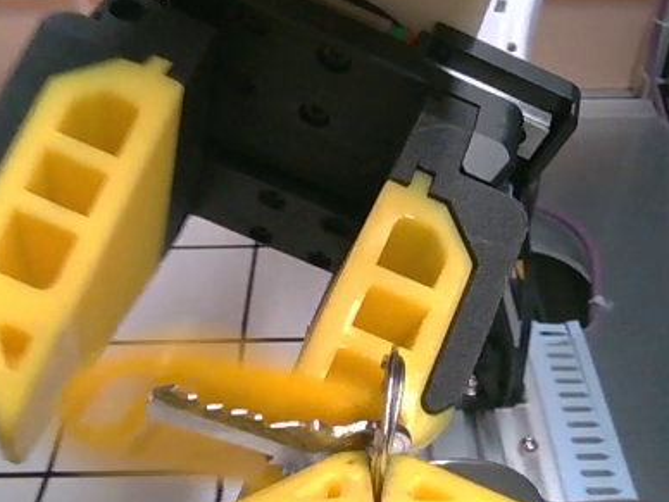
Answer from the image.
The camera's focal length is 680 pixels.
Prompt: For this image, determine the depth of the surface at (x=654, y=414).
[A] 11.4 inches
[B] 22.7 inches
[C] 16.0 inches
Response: C

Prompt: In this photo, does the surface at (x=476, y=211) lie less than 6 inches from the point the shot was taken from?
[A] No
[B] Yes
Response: B

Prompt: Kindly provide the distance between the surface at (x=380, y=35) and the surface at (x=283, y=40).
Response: 0.7 inches

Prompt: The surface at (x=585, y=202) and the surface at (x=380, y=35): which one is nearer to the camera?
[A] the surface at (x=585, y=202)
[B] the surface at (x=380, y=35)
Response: B

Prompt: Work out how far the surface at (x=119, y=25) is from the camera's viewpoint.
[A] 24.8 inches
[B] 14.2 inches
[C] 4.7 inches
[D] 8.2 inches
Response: C

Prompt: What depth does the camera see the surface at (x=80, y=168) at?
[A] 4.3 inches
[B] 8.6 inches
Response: A

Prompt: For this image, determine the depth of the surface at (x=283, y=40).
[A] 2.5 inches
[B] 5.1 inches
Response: B

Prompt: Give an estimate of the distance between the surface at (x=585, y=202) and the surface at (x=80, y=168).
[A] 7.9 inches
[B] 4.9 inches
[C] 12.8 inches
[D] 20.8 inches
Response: D

